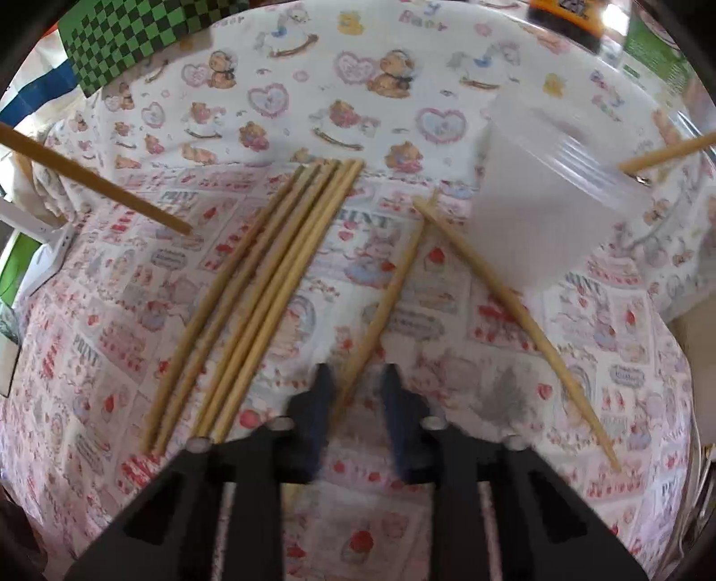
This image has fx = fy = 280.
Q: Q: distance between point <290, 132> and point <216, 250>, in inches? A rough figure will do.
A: Roughly 4 inches.
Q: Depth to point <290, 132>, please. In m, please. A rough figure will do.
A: Roughly 0.19 metres from the viewpoint.
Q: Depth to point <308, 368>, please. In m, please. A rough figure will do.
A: About 0.13 metres.
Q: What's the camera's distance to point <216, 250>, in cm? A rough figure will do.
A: 17 centimetres, roughly.
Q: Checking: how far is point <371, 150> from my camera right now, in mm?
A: Maybe 193 millimetres.
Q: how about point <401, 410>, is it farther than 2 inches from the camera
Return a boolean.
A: true
